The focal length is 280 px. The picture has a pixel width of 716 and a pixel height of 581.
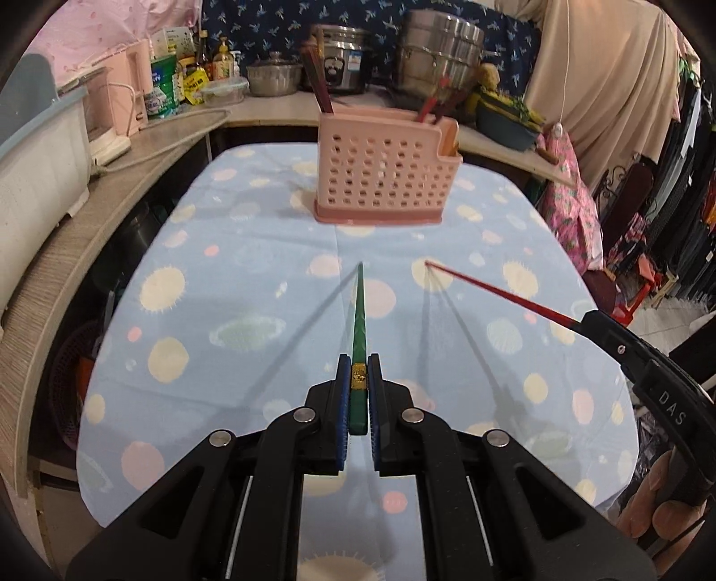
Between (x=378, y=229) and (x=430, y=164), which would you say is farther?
(x=378, y=229)

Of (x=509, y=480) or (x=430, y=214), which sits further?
(x=430, y=214)

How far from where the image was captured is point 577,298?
33.4 cm

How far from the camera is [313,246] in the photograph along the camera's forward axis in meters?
0.33

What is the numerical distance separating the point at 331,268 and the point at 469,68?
0.82 m

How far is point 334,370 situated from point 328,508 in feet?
0.40

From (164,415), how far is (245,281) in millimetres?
165

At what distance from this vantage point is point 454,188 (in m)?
0.48

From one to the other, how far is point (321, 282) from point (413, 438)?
0.766ft

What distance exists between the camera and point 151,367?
0.20 meters

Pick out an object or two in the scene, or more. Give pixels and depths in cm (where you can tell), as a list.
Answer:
- pink perforated utensil holder (385, 172): 30.8 cm
- red chopstick (501, 293)
- rice cooker (343, 58): 64.3 cm
- green chopstick (359, 313)

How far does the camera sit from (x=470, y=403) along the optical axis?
225mm

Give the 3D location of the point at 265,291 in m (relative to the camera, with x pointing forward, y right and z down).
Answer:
(0.276, -0.097, 0.001)

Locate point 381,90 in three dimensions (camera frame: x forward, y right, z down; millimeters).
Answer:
(907, 90, -815)

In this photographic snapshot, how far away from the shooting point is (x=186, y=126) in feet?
1.41

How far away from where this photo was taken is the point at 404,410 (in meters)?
0.08

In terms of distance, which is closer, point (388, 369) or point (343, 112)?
point (388, 369)

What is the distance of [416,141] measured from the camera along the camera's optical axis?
0.28 m
